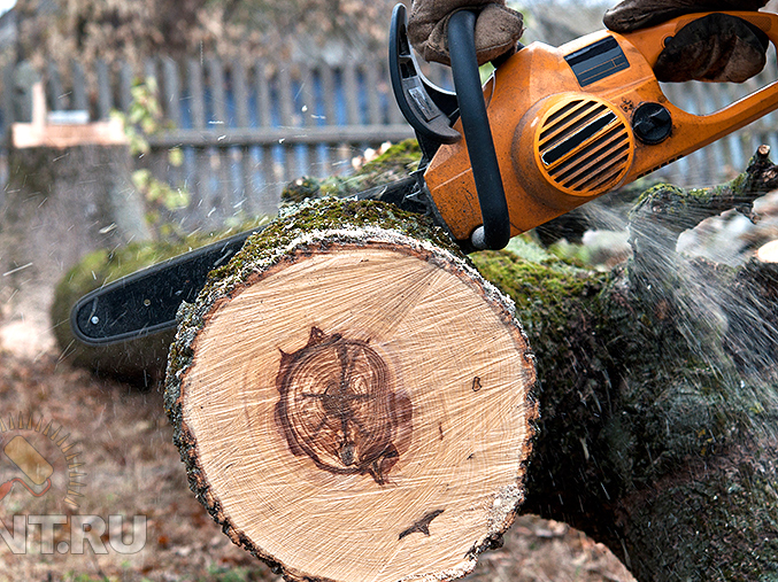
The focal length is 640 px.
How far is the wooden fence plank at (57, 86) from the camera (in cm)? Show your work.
Edge pixels: (51, 61), (60, 110)
True span ≈ 41.0 cm
Span in pixels = √((60 - 51)² + (110 - 61)²) = 50 px
Distance = focal length × true span / span in pixels = 640 × 41.0 / 50 = 524.8 cm
